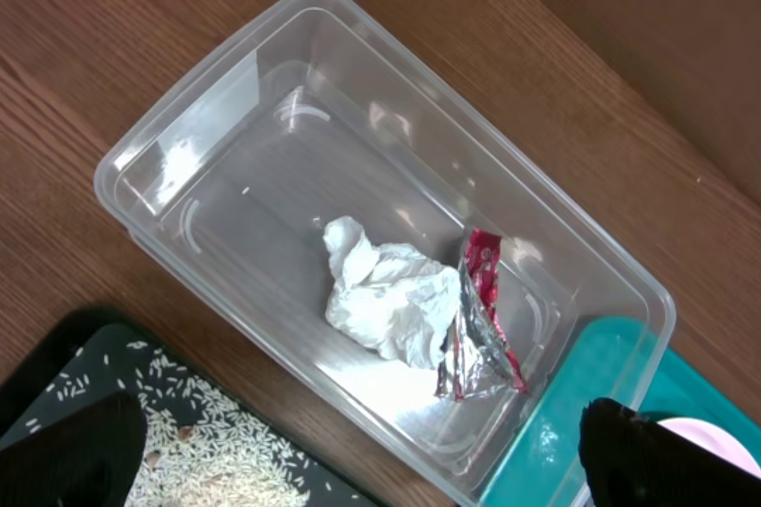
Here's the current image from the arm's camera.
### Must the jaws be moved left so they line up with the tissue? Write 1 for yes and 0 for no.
0

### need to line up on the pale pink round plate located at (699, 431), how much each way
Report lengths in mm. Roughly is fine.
right: 284 mm and down: 232 mm

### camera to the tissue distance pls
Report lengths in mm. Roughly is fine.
316 mm

